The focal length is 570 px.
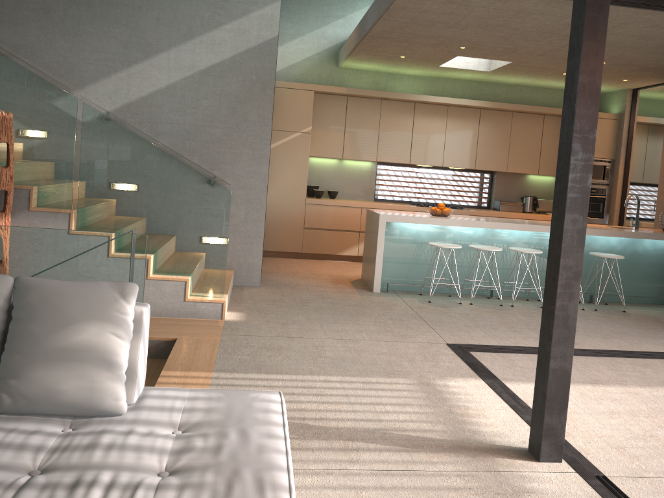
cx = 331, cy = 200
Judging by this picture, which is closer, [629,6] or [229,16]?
[629,6]

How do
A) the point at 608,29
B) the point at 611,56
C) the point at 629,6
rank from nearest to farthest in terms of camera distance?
the point at 629,6 < the point at 608,29 < the point at 611,56

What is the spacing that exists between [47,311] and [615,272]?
673cm

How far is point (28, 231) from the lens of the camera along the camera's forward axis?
2.76 metres

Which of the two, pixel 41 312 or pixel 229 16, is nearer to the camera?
pixel 41 312

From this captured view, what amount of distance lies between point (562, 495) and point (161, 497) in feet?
6.06

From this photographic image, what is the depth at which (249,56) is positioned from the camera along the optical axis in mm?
6201

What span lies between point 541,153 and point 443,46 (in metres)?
3.10

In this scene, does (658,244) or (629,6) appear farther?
(658,244)

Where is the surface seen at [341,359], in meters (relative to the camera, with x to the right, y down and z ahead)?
(0.07, 1.15, 4.16)

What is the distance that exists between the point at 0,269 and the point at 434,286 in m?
4.82

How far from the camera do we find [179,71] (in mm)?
6123

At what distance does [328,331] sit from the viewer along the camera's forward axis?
4.84m

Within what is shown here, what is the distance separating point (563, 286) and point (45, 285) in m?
2.31

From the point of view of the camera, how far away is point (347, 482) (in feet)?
8.31

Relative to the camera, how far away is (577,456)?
2.93 m

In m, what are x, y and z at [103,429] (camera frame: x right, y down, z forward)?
(-0.80, 0.80, 2.02)

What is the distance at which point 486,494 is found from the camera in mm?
2524

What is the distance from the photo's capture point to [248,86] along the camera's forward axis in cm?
622

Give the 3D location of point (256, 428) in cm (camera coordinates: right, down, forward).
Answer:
(-28, 84, 212)

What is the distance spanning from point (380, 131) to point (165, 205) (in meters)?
4.54

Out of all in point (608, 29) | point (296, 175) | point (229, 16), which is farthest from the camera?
point (296, 175)

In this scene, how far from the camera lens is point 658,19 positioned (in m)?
5.18
